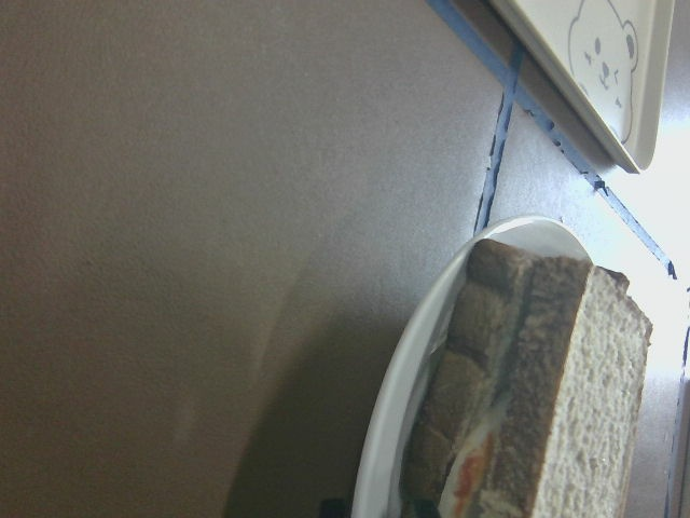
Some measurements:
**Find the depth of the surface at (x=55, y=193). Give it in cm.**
Looks like 11 cm.

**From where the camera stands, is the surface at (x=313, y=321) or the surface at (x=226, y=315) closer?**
The surface at (x=226, y=315) is nearer the lens.

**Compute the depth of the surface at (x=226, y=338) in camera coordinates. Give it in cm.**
Estimated at 14 cm.

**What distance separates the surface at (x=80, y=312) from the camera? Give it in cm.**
Somewhere near 12 cm.

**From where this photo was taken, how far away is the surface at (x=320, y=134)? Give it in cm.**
Depth: 16 cm.

